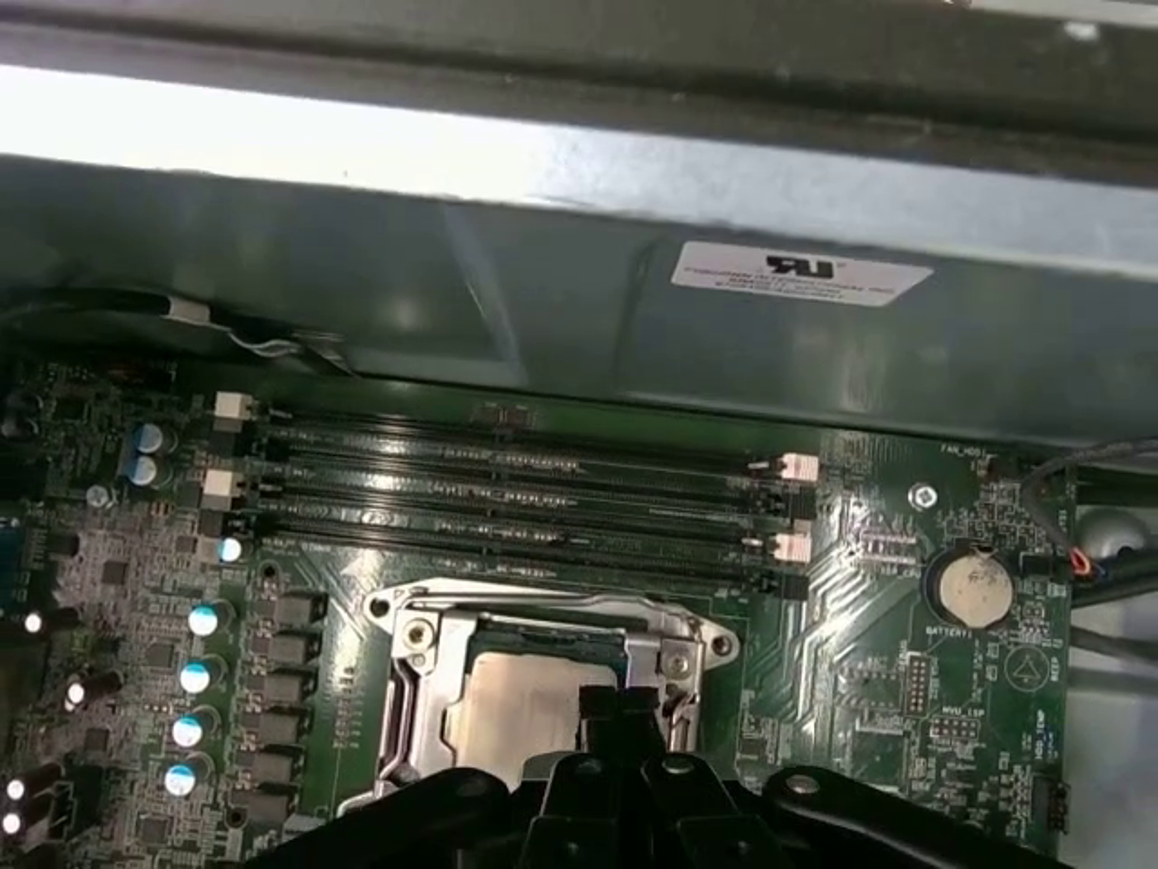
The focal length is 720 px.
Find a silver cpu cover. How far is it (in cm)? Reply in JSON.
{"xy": [420, 696], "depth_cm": 18.9}
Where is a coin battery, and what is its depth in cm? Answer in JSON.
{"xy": [968, 583], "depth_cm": 19.1}
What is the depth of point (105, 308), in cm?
14.8
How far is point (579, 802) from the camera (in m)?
0.10
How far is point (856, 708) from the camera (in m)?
0.19
